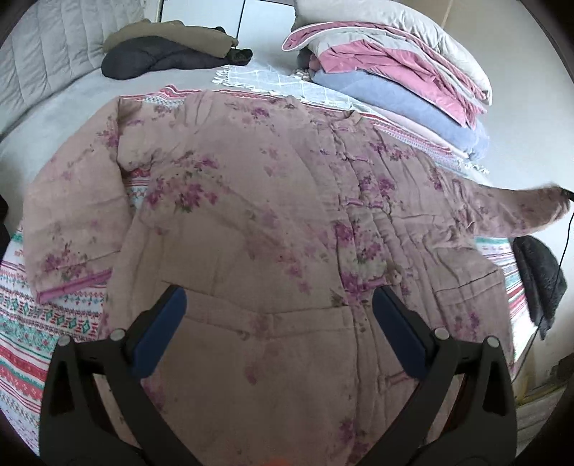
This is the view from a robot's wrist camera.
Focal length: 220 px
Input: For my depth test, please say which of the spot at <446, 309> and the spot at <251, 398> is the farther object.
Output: the spot at <446, 309>
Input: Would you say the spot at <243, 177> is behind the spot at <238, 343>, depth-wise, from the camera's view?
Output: yep
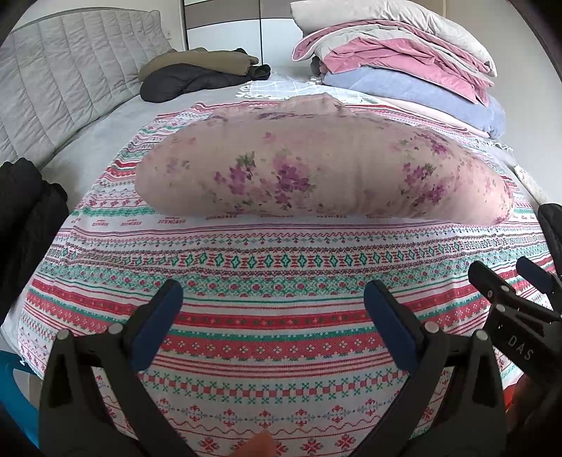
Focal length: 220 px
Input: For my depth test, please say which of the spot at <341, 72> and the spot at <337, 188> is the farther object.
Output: the spot at <341, 72>
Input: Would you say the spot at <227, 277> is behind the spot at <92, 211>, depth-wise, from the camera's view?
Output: nope
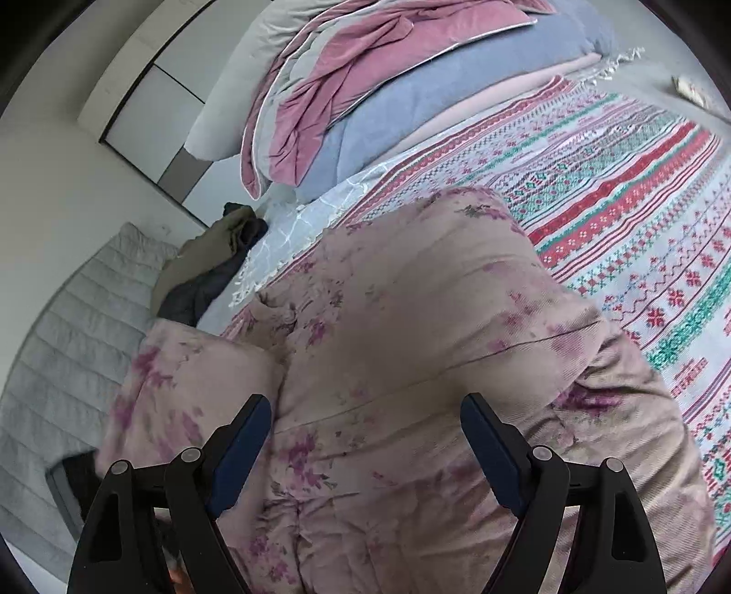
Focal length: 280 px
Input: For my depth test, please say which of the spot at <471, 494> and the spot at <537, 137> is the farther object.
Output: the spot at <537, 137>
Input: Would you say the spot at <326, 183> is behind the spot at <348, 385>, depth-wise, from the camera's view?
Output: yep
